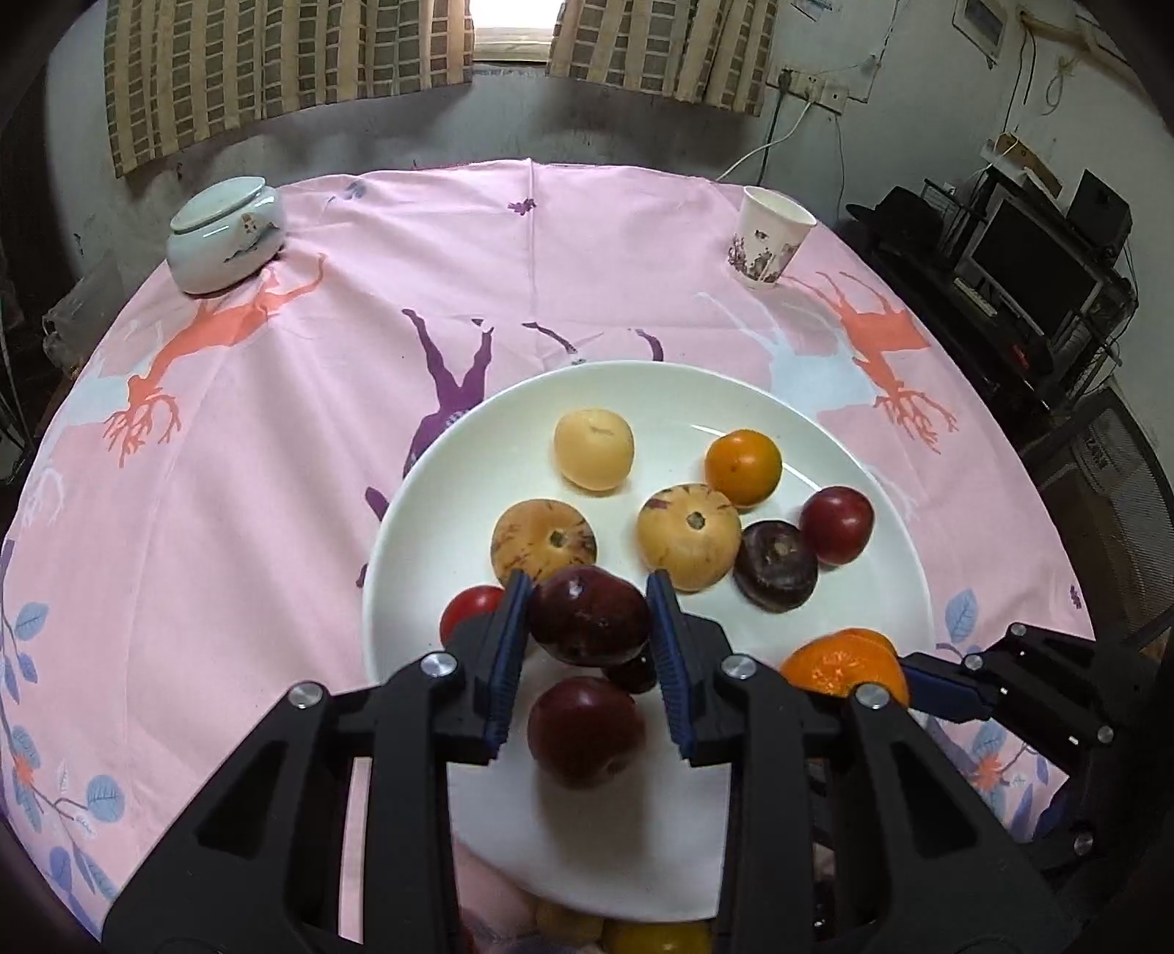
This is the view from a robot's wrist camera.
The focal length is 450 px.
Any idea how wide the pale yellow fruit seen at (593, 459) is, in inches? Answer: Around 1.4in
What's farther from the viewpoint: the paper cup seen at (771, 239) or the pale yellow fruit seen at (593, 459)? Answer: The paper cup
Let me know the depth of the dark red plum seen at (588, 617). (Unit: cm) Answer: Around 10.5cm
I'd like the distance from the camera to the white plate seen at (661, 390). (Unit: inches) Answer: Around 9.4in
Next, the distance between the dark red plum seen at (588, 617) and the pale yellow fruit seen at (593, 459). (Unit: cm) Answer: Around 10.0cm
